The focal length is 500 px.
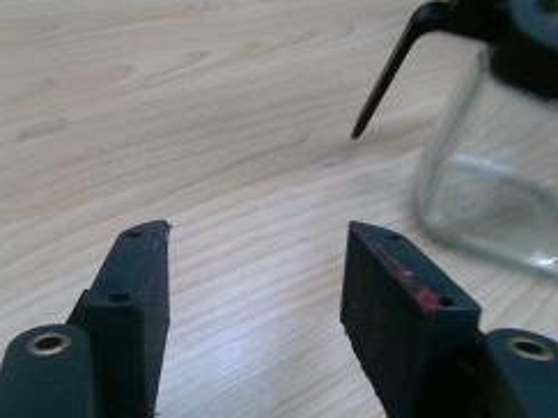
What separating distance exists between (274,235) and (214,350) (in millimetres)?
57

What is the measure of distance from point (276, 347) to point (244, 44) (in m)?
0.214

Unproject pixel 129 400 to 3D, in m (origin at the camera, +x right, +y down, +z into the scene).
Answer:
(-0.023, 0.029, 0.073)

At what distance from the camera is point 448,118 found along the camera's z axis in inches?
7.71

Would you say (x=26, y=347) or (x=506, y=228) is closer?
(x=26, y=347)

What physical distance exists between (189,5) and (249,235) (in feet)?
0.717

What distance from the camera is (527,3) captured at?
0.175m

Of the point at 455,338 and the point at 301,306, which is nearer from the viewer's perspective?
the point at 455,338

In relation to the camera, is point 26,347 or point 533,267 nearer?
point 26,347

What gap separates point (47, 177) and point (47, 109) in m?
0.052

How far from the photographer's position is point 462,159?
18.8cm

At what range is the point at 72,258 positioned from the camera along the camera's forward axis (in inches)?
6.49

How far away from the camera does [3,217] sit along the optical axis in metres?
0.172

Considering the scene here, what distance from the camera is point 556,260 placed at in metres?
0.198

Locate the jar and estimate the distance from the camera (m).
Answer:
(549, 155), 0.175 m

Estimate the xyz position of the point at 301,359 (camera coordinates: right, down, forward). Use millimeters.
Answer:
(7, 47, 155)

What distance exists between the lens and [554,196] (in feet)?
0.603

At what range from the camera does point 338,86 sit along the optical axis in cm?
29.2
